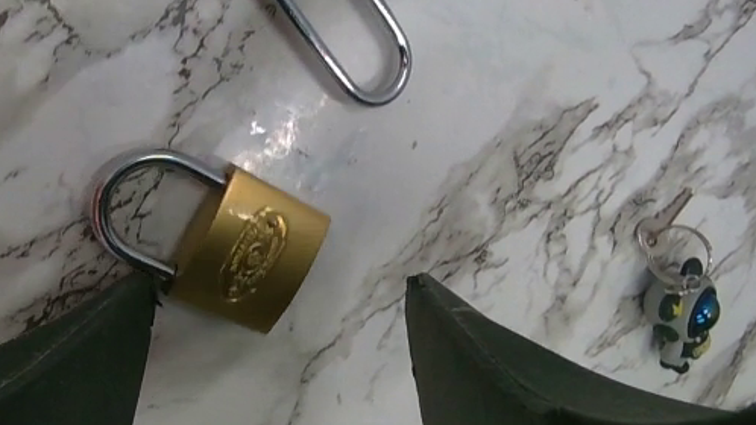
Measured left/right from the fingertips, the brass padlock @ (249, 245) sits 0.7 cm left.
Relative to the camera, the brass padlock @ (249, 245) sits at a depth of 14.8 cm.
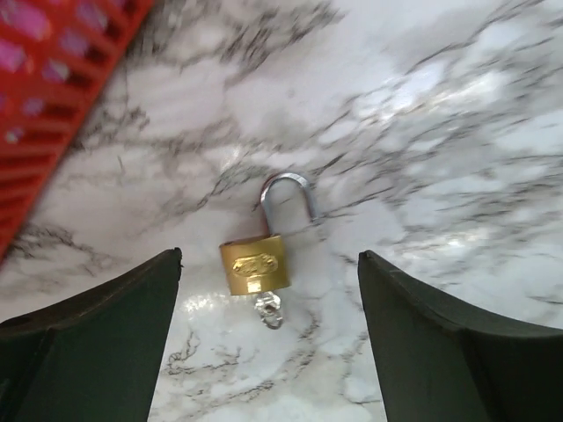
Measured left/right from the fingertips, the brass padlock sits 1.0 cm left.
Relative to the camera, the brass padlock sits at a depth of 19.9 cm.
